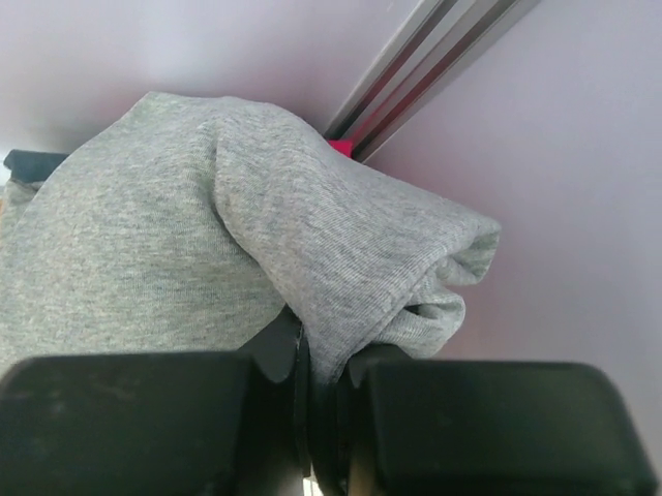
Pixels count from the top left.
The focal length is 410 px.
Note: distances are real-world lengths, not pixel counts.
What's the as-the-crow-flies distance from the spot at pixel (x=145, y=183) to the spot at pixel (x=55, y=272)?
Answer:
6.7 cm.
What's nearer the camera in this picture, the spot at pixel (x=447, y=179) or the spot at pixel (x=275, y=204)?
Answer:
The spot at pixel (x=275, y=204).
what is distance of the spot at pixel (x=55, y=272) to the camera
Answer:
19.2 cm.
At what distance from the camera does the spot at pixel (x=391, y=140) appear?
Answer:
29.5 cm.
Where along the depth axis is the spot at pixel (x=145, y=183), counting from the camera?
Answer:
17.5 cm.
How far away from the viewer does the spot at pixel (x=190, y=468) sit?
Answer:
3.2 cm.
